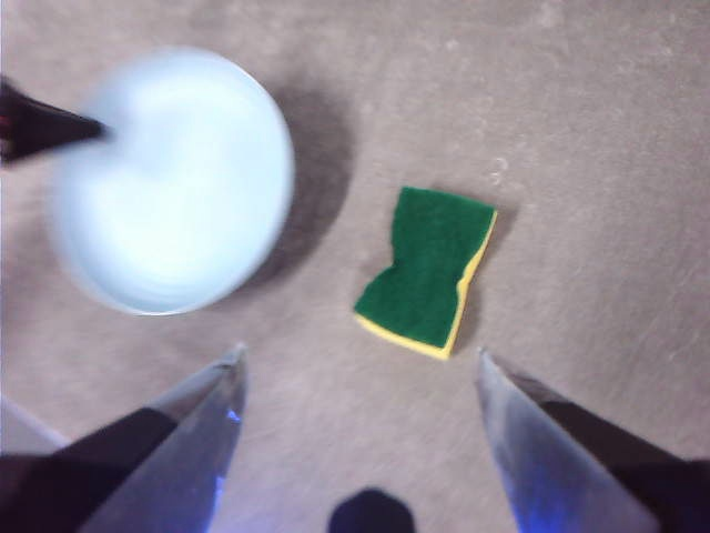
How far apart are the jaw tips and the plate located at x=168, y=183? Report lengths in mm. Return JSON.

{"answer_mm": 343}

How far apart are the jaw tips and the cloth located at x=427, y=270? Report lengths in mm. Return JSON.

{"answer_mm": 192}

